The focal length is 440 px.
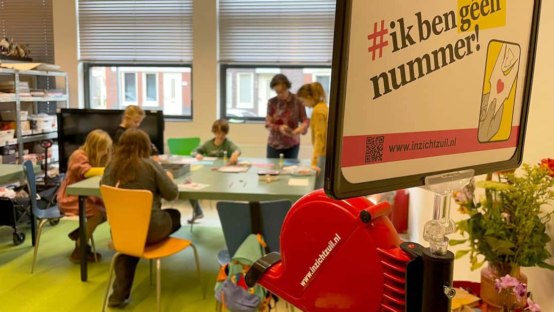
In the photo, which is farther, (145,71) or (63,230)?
(145,71)

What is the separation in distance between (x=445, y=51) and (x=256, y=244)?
175cm

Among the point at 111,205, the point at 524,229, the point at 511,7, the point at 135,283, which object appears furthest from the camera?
the point at 135,283

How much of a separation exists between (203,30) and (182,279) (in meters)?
3.25

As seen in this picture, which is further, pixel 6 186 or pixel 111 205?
pixel 6 186

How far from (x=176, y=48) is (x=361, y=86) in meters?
5.42

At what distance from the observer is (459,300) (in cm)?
132

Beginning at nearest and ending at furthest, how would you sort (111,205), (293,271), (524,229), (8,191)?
(293,271)
(524,229)
(111,205)
(8,191)

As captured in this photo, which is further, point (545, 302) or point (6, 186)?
point (6, 186)

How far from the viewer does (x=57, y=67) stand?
5316 mm

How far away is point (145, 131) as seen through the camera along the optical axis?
417 cm

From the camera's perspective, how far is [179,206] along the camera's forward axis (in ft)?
17.7

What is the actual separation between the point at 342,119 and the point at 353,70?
2.1 inches

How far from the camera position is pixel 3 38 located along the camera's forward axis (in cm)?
571

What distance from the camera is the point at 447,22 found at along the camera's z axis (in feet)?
1.75

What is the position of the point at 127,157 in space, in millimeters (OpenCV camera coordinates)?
(-941, 6, 2785)

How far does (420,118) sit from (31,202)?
378 centimetres

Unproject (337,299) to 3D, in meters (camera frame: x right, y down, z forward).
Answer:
(0.09, 0.21, 0.64)

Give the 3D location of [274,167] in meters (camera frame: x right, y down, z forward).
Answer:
(-0.02, 0.10, 3.89)

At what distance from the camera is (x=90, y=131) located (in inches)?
163

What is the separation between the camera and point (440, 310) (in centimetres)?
56

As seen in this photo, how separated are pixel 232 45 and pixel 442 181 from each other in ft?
17.0

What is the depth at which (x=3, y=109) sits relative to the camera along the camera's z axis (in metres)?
5.23
